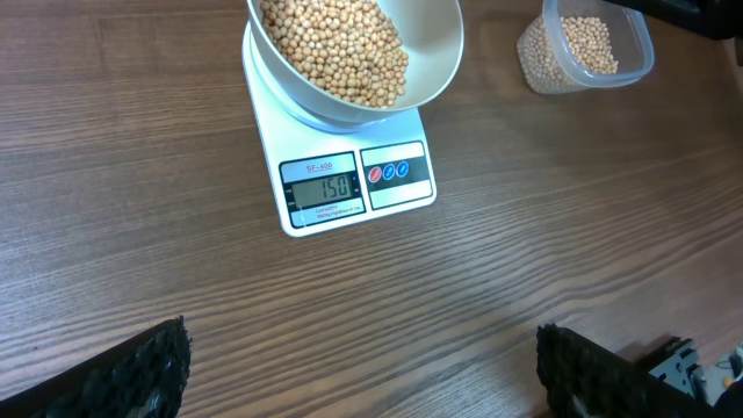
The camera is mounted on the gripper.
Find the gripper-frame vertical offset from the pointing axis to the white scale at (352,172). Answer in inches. Down by 1.7 in.
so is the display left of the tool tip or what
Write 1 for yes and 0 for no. 1
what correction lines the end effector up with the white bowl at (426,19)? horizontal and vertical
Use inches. Right by 1.8 in, then up by 3.0 in.
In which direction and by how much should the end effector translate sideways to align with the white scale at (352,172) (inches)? Left by 0.7 in.
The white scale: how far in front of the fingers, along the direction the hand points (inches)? 9.4 in.
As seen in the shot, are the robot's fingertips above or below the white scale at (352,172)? Below.
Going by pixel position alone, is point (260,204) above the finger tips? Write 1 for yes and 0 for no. 1.
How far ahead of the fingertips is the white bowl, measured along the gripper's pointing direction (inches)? 11.4 in.
